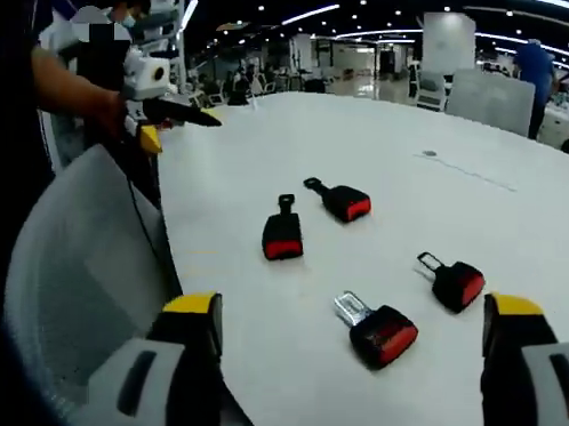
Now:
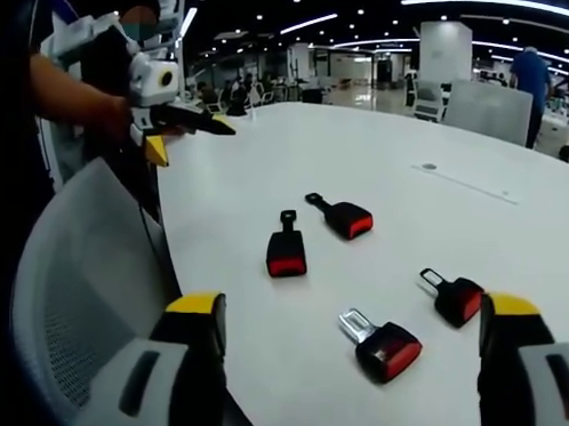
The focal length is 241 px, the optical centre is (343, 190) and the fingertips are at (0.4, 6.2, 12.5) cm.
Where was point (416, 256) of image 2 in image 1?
[415, 239]
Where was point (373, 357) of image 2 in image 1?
[368, 341]
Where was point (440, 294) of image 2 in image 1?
[438, 278]
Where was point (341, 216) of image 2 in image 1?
[338, 199]
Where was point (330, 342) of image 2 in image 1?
[325, 325]
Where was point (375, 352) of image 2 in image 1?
[369, 336]
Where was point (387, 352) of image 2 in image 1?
[382, 336]
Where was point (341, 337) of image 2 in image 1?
[335, 320]
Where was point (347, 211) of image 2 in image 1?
[345, 195]
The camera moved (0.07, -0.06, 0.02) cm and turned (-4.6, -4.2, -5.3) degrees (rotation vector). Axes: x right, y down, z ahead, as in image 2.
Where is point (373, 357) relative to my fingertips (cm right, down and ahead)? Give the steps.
Same point in image 1: (368, 341)
Lens distortion: too large to triangulate
Depth ≈ 16.7 cm
Right of the camera ≈ 2.5 cm
Down from the camera ≈ 14.1 cm
From the fingertips = (right, down, depth) - fingertips = (2.5, 14.1, 16.7) - (0.4, 6.2, 12.5) = (2.1, 7.9, 4.2) cm
If I closed now, would that point be between the fingertips? no
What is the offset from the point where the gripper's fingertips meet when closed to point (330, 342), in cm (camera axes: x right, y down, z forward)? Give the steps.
Same point in image 1: (325, 325)
Lens distortion: too large to triangulate
Depth ≈ 20.6 cm
Right of the camera ≈ -1.3 cm
Down from the camera ≈ 15.1 cm
From the fingertips = (right, down, depth) - fingertips = (-1.3, 15.1, 20.6) - (0.4, 6.2, 12.5) = (-1.7, 8.9, 8.1) cm
If I closed now, would that point be between the fingertips? no
